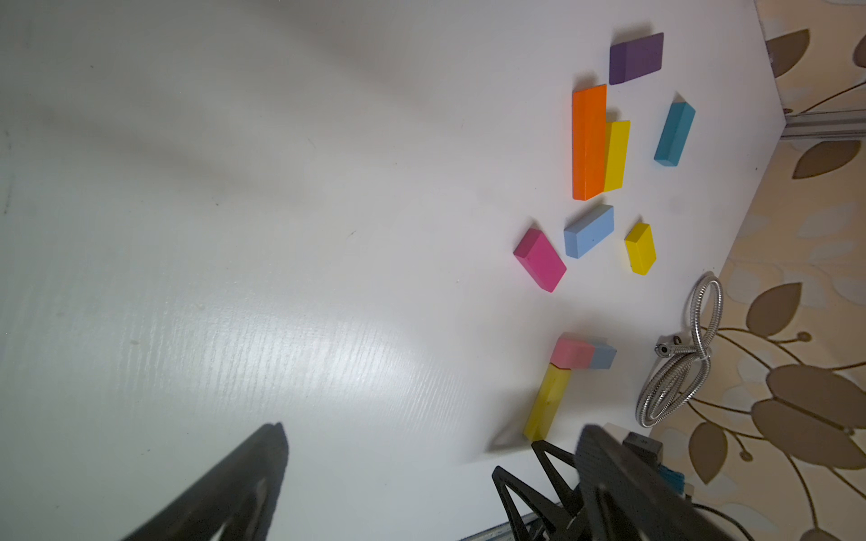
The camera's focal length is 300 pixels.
<question>What left-right shift would put the TCP in line with the pink block near <573, 350>? No need to be exact. Say it as you would aloud.</question>
<answer>right by six inches</answer>
<question>Please estimate how far the pink block near <573, 350> lies ahead of the gripper tips along its pointing axis. No need to be exact. Say it as you would aloud.</question>
<answer>eight inches</answer>
<question>If the end effector travels 6 inches straight along where it's pointed, does it stop short of the grey-blue block near <603, 356>? (Y/N)</question>
<answer>Y</answer>
